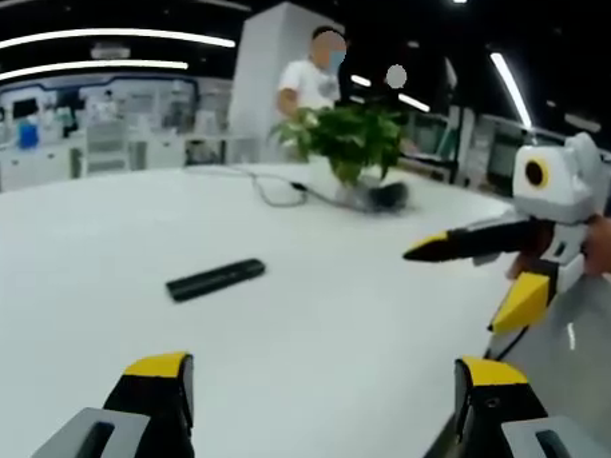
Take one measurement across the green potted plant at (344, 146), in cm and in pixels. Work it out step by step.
True span ≈ 28.8 cm
Edge pixels: (297, 149), (399, 144)
Span in the image = √((399 − 297)² + (149 − 144)²) = 102 px
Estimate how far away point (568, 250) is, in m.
0.162
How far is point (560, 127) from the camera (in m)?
3.020
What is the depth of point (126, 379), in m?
0.069
